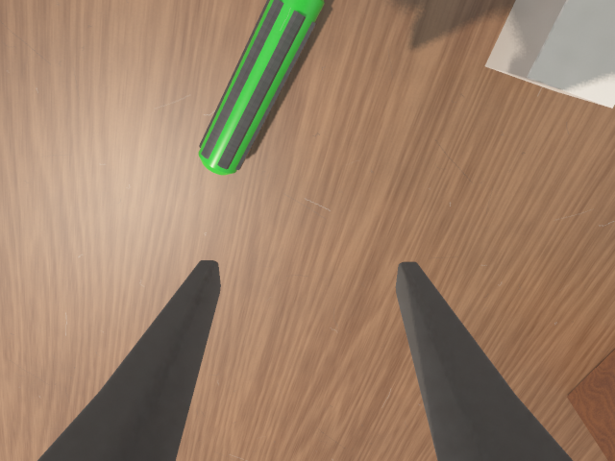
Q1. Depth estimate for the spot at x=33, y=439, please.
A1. 27.2 centimeters or so.

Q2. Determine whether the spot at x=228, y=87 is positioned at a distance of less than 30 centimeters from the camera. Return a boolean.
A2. True

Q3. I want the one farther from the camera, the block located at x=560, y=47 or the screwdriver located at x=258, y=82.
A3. I think the screwdriver.

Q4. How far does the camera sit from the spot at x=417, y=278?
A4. About 8.0 centimeters from the camera.

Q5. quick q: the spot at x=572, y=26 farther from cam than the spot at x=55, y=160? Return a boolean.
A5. False

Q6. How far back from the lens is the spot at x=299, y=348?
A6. Looks like 23.2 centimeters.

